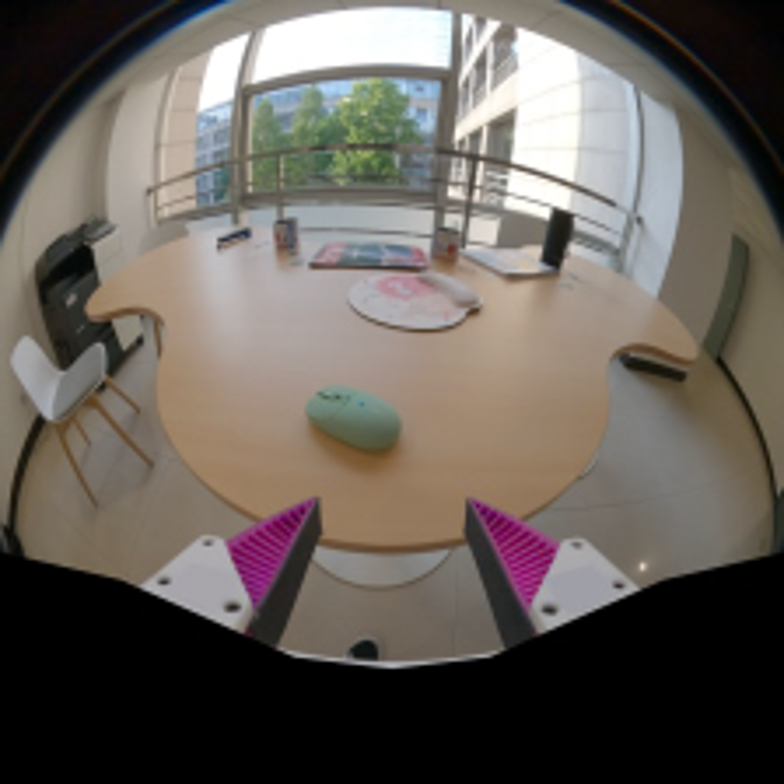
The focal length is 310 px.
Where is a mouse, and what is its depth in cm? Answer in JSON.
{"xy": [355, 418], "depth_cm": 29.1}
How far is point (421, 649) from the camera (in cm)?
67.3
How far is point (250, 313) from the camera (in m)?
0.490
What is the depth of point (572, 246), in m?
1.933
